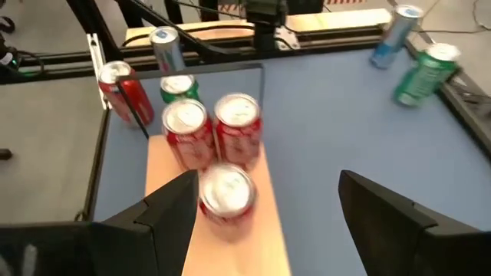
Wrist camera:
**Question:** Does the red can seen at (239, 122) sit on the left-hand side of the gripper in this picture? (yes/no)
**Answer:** yes

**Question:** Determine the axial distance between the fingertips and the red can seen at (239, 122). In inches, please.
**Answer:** around 7.9 inches

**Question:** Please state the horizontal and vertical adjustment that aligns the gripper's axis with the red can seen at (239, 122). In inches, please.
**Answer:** 0.9 inches left and 1.3 inches down

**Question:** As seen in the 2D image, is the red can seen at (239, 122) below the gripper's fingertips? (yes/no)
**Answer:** no

